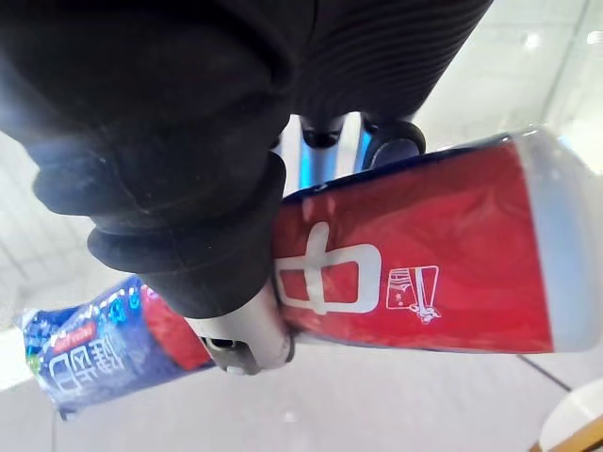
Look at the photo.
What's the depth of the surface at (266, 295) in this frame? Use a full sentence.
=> The surface at (266, 295) appears at a camera distance of 8.9 cm.
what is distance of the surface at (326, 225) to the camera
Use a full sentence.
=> The estimated depth of the surface at (326, 225) from the camera is 8.6 cm.
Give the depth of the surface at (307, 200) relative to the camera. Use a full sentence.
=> In this image, the depth of the surface at (307, 200) is roughly 8.9 cm.
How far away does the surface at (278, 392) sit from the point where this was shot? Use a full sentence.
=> The camera is separated from the surface at (278, 392) by 55.5 cm.
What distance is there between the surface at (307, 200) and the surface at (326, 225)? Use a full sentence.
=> In the real scene, the surface at (307, 200) and the surface at (326, 225) are separated by 1.0 cm, point to point.
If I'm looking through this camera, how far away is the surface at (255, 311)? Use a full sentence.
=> From where the picture was taken, the surface at (255, 311) is about 8.6 cm away.
